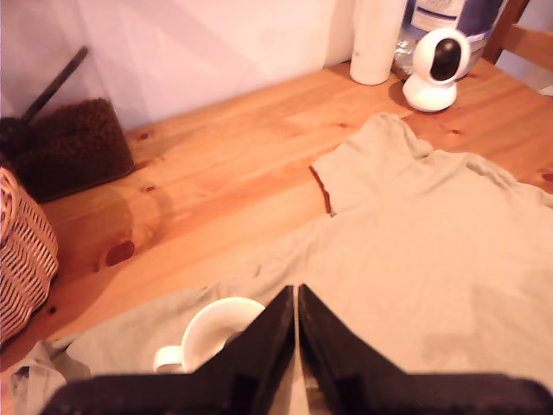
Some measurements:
If I'm looking through this camera, how far away is point column 339, row 356? Round it. Reply in plain English.
I'd estimate 8 centimetres.
If I'm looking through this camera, how far away is point column 492, row 142? Round it. Reply in plain English.
I'd estimate 59 centimetres.
If I'm looking through this camera, how far away is point column 438, row 220? Round it. Reply in plain English.
I'd estimate 49 centimetres.
If I'm looking through this camera, how far away is point column 129, row 241? Round it. Reply in plain English.
I'd estimate 48 centimetres.
